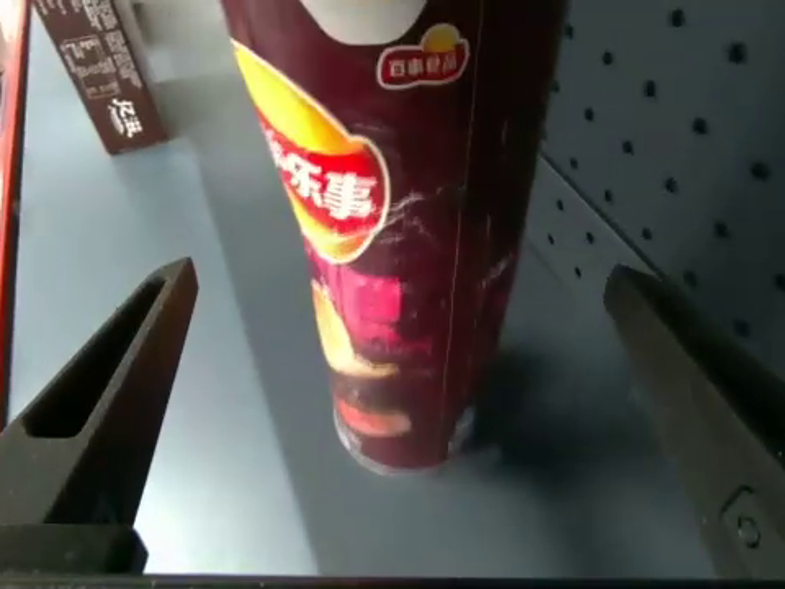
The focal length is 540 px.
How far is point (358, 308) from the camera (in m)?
0.143
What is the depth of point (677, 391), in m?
0.094
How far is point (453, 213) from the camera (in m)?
0.114
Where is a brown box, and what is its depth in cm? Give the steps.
Pixel: (95, 26)
Edge pixels: (74, 82), (133, 53)
Apparent size = √((133 - 74)² + (82 - 53)²) = 66 px
Real size ≈ 4.2 cm
Depth = focal length × real size / apparent size = 540 × 4.2 / 66 = 34.4 cm
